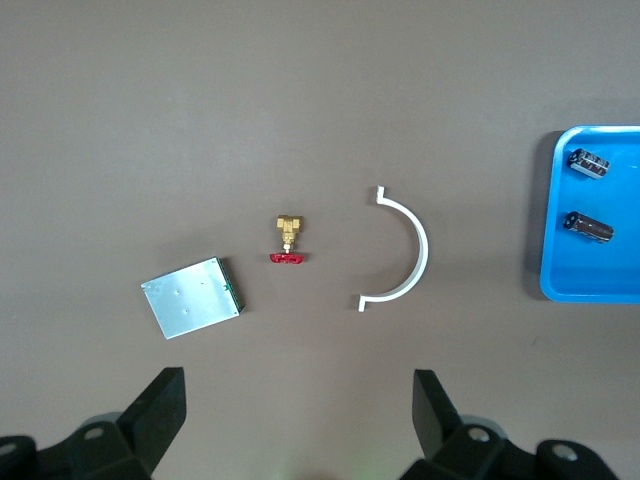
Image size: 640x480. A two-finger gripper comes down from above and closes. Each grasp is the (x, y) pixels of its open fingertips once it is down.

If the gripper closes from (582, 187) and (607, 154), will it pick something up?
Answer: Yes

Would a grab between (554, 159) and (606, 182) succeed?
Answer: No

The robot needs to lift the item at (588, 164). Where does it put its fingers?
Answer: [[574, 179], [592, 150]]

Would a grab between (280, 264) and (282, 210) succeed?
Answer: Yes

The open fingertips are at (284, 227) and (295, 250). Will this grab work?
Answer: No

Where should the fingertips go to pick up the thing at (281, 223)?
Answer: [[277, 237], [302, 239]]

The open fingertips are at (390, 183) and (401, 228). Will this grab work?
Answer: Yes

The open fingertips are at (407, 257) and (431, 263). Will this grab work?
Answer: Yes

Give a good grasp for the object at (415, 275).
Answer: [[410, 254], [430, 257]]

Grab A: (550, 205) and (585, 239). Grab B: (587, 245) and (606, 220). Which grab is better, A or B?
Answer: B

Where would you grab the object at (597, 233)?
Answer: [[574, 239], [590, 212]]

